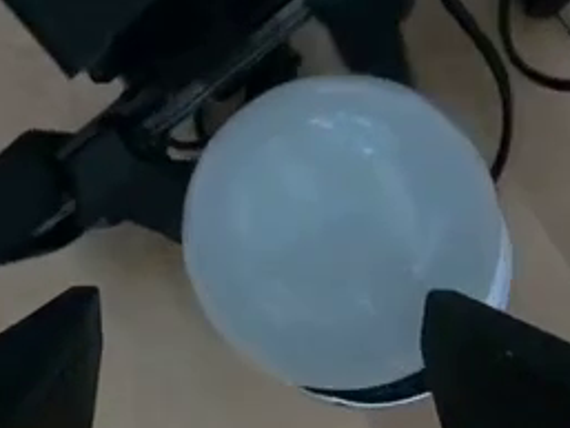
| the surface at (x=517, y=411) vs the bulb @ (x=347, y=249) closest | the surface at (x=517, y=411) |
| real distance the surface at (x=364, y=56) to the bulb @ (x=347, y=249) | 0.09 m |
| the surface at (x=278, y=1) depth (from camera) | 0.20 m |
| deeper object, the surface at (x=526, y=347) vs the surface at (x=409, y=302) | the surface at (x=409, y=302) |
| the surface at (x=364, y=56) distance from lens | 0.21 m |
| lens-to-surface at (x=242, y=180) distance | 0.14 m |
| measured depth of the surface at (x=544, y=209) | 0.26 m |
